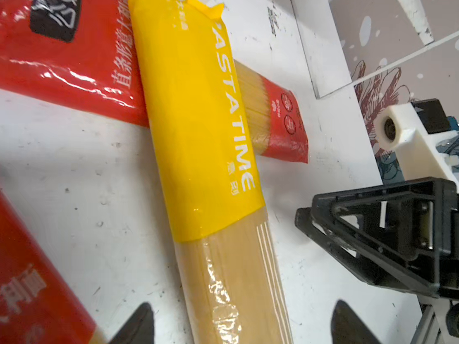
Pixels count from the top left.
Question: From this camera angle, which side of the red pack @ 54,50 should you avoid searching to find the top yellow pack @ 189,78: right or left?
Answer: left

Question: If someone meant to list the top yellow pack @ 189,78 and the red pack @ 54,50 from left to right but mistakenly went right to left, which would they name first, the red pack @ 54,50 or the top yellow pack @ 189,78?
Answer: the top yellow pack

